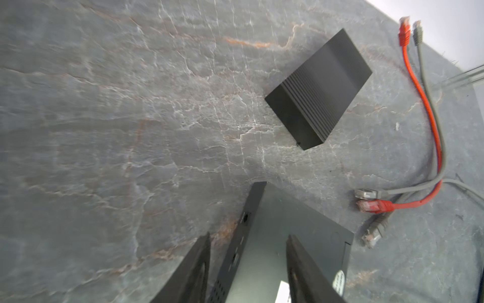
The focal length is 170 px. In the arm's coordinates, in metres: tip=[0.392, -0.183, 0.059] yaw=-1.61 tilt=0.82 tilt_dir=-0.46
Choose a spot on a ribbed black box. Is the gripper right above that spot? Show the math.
Ribbed black box: at (310, 101)
Where the gripper would land: (220, 233)
Gap right in the picture ≈ 0.074 m
Gap up in the picture ≈ 0.106 m
Picture right, in the arm's axes = (cos(yaw), sin(yaw)) = (cos(-1.61), sin(-1.61)) = (-0.039, -0.999)
Picture up, in the arm's axes = (-sin(yaw), cos(yaw)) = (0.999, -0.039)
Move = gap right × picture right + gap up × picture up = 0.074 × (-0.039, -0.999) + 0.106 × (0.999, -0.039) = (0.103, -0.078) m
Goal = tip + move = (0.392, -0.183) + (0.103, -0.078) = (0.495, -0.261) m
Distance to move = √(0.103² + (-0.078)²) = 0.129 m
Lined up (within 0.02 m)? 0.129 ≥ 0.02, so no
